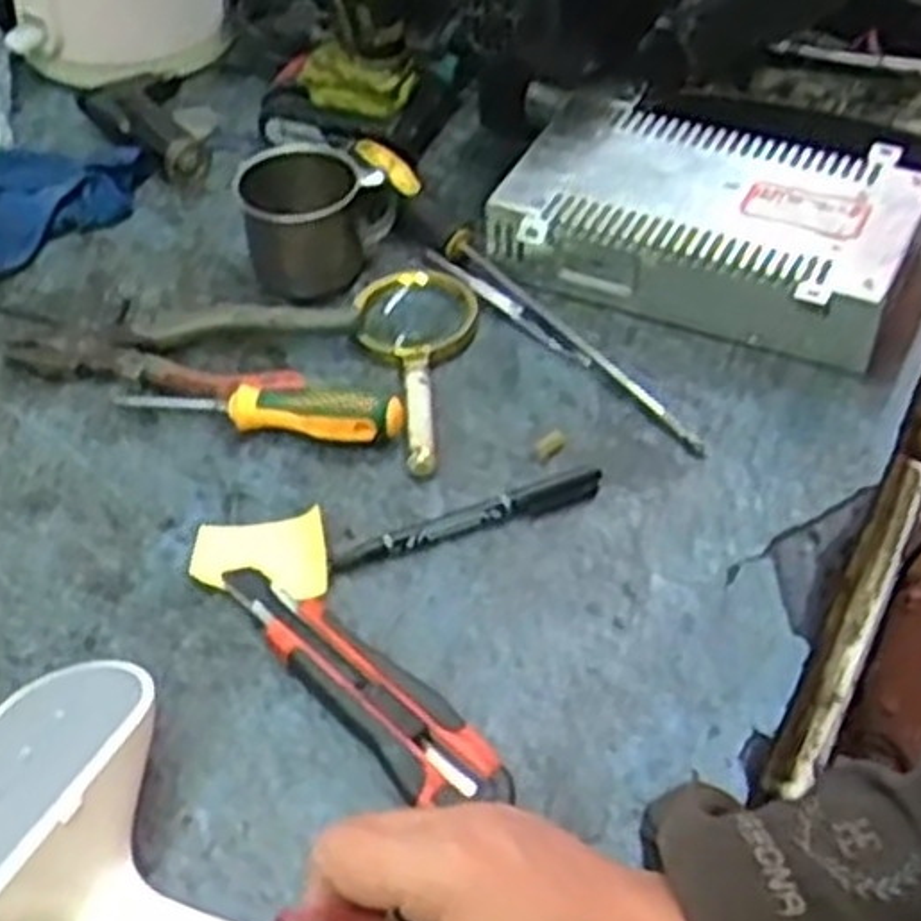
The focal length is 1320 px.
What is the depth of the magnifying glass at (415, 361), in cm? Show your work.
Opposite edges: (362, 288), (436, 470)
Real size across the line of sight ~ 10.4 cm
Apparent size = sqrt((436 - 362)**2 + (470 - 288)**2) = 196 px
Depth = focal length * real size / apparent size = 1320 * 10.4 / 196 = 70.0 cm
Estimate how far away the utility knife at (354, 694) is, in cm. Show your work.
Opposite edges: (251, 568), (462, 801)
Real size across the line of sight ~ 13.6 cm
Apparent size = sqrt((462 - 251)**2 + (801 - 568)**2) = 314 px
Depth = focal length * real size / apparent size = 1320 * 13.6 / 314 = 57.2 cm
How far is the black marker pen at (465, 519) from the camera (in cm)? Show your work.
Opposite edges: (330, 563), (601, 479)
Real size across the line of sight ~ 13.5 cm
Apparent size = sqrt((601 - 330)**2 + (563 - 479)**2) = 284 px
Depth = focal length * real size / apparent size = 1320 * 13.5 / 284 = 62.7 cm
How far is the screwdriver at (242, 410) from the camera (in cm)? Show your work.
Opposite edges: (115, 399), (405, 422)
Real size across the line of sight ~ 14.8 cm
Apparent size = sqrt((405 - 115)**2 + (422 - 399)**2) = 291 px
Depth = focal length * real size / apparent size = 1320 * 14.8 / 291 = 67.1 cm
